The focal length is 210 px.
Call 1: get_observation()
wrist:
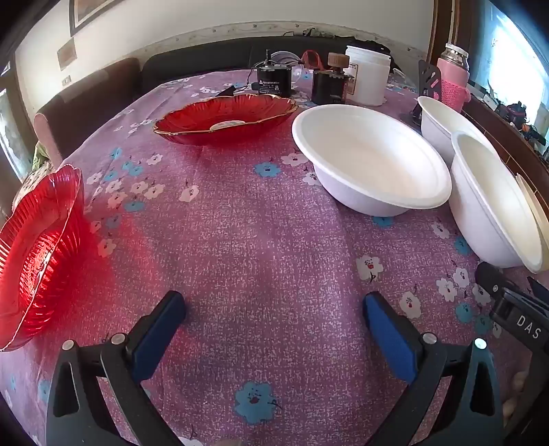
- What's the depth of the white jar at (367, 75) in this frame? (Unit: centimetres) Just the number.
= 26.7
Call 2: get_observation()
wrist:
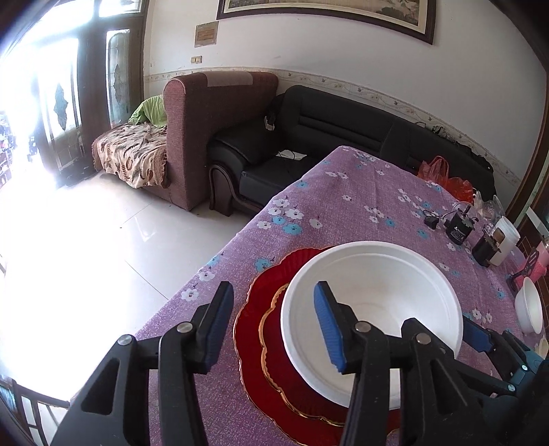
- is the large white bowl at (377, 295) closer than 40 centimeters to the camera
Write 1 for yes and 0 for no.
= 1
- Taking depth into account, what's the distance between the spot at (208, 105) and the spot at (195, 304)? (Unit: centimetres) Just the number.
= 116.2
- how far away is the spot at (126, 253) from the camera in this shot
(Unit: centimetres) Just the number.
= 109.8
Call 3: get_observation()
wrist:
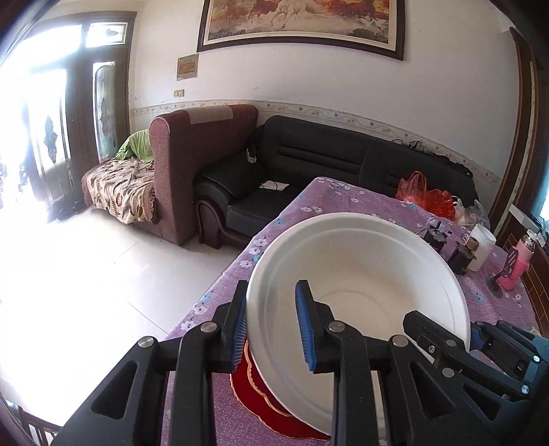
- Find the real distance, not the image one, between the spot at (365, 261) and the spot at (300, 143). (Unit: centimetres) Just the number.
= 146.0
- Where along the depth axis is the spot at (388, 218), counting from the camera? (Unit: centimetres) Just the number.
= 54.3
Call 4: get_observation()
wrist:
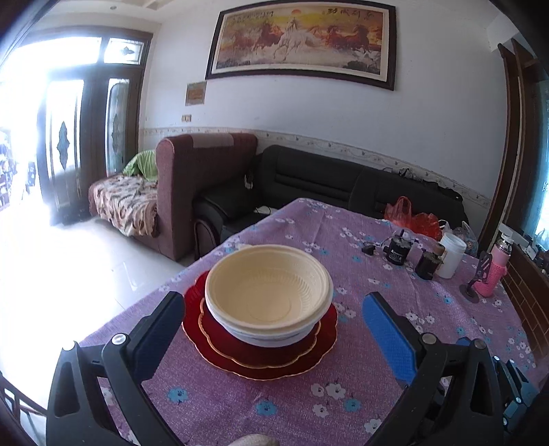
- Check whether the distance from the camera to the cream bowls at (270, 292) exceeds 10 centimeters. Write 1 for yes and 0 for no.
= 1
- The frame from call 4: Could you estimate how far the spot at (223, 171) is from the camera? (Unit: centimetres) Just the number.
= 155.2
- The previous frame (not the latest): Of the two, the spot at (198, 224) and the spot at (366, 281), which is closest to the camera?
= spot at (366, 281)
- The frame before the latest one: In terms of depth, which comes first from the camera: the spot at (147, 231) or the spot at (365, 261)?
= spot at (365, 261)
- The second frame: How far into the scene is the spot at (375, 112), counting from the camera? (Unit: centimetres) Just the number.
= 118.8
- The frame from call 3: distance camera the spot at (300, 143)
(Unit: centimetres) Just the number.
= 146.0
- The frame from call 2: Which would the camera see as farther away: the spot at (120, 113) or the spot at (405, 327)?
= spot at (120, 113)
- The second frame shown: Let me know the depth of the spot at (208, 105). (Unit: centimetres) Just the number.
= 100.2
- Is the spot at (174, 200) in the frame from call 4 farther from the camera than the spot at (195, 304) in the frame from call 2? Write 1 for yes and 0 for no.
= 1
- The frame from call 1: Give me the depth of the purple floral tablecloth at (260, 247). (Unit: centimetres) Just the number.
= 15.2
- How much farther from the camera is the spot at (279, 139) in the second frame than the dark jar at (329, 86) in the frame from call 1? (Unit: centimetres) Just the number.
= 111.7
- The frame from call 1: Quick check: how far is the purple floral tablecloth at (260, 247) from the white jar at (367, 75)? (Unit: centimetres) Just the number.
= 35.1
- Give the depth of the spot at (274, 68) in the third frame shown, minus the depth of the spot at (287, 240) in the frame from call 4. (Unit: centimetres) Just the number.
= 90.3
